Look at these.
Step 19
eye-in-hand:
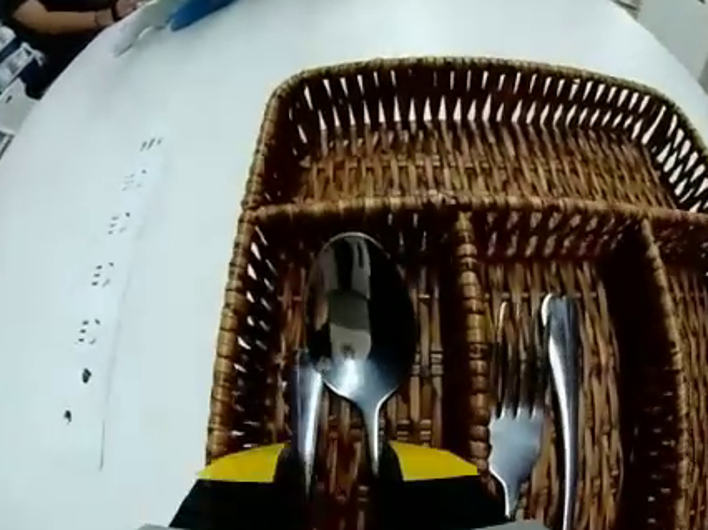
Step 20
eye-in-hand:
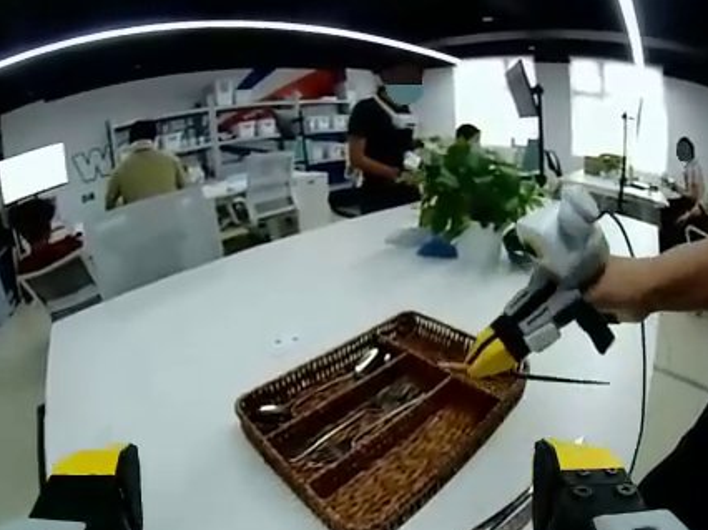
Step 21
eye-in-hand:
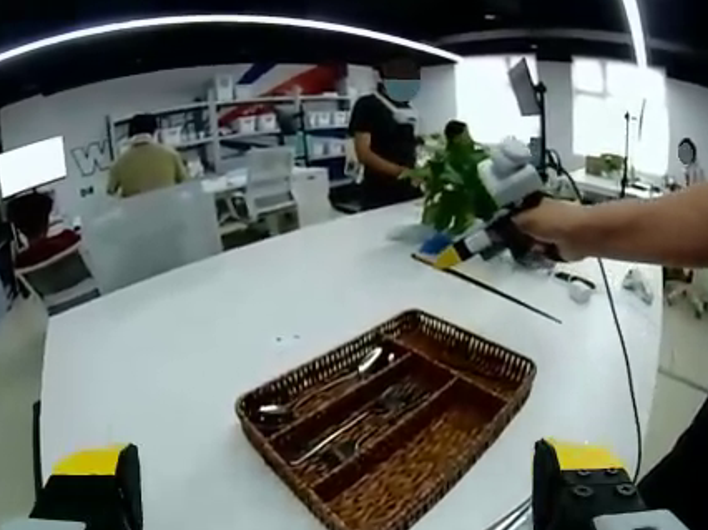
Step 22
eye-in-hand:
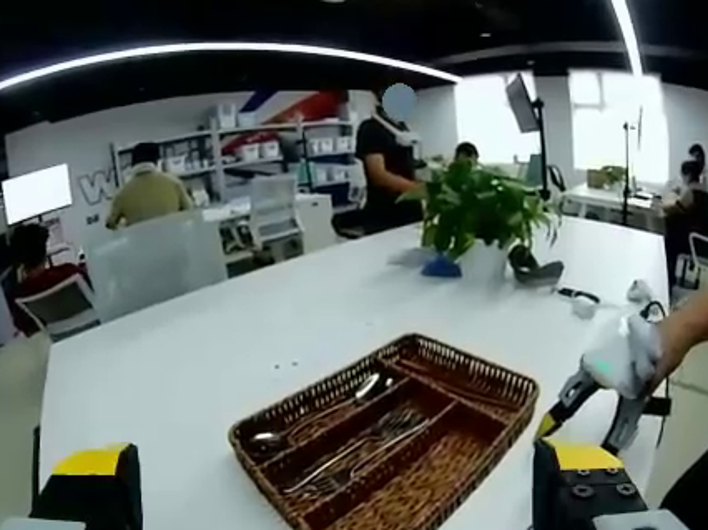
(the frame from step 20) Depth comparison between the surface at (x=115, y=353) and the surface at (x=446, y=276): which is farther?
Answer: the surface at (x=446, y=276)
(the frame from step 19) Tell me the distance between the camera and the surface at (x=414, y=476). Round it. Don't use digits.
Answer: three inches
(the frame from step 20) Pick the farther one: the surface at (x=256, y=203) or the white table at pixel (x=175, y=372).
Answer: the surface at (x=256, y=203)
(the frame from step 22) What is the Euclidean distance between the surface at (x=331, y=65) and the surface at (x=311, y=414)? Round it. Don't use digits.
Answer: two hundred forty-five inches
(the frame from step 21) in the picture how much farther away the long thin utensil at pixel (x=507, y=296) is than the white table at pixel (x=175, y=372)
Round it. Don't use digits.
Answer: eight inches
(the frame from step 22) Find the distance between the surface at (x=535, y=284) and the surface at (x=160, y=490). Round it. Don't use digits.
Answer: thirty-six inches
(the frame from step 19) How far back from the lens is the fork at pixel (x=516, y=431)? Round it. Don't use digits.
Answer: five inches
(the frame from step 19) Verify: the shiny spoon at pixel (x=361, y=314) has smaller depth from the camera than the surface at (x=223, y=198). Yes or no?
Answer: yes
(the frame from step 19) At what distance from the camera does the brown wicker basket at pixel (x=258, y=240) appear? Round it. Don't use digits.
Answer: five inches
